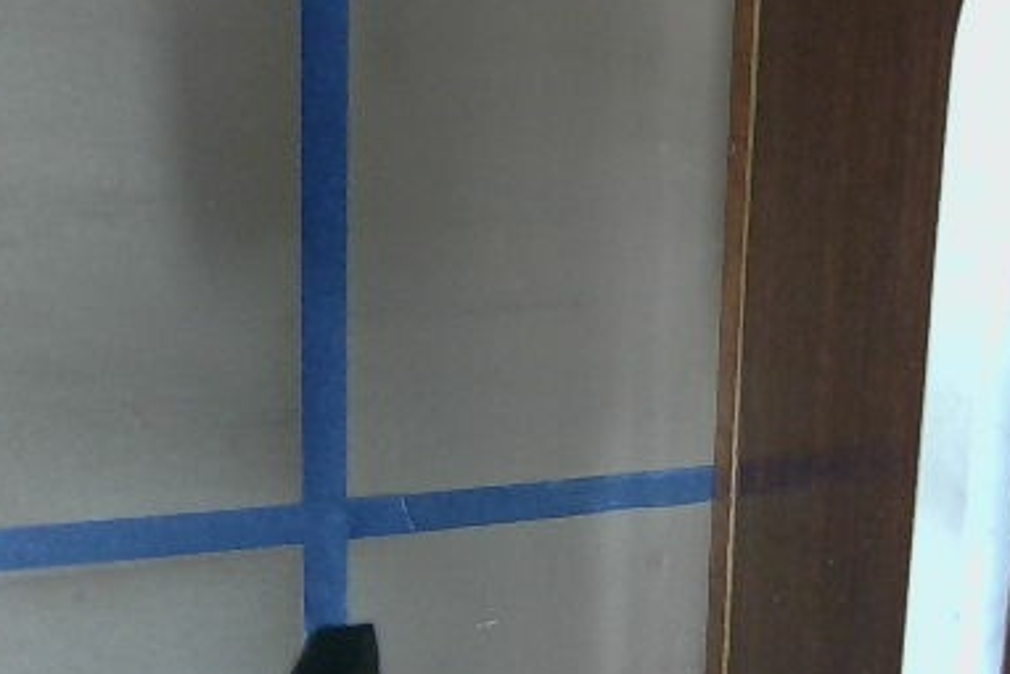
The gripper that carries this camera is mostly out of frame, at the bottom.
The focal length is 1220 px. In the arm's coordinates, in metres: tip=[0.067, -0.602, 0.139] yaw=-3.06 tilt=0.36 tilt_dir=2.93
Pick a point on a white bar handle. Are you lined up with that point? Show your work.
White bar handle: pixel (990, 358)
Where the gripper would land: (505, 337)
Error right in the image ≈ 0.026 m
Error up in the image ≈ 0.041 m
Image right, in the arm's axes = (cos(yaw), sin(yaw)) = (cos(-3.06), sin(-3.06)) = (-0.997, -0.082)
Image up, in the arm's axes = (-sin(yaw), cos(yaw)) = (0.082, -0.997)
Move = error right × image right + error up × image up = 0.026 × (-0.997, -0.082) + 0.041 × (0.082, -0.997) = (-0.023, -0.043) m
Target = tip + move = (0.067, -0.602) + (-0.023, -0.043) = (0.044, -0.645) m
Distance to move = √((-0.023)² + (-0.043)²) = 0.049 m
Lined up (within 0.02 m)? 0.049 ≥ 0.02, so no
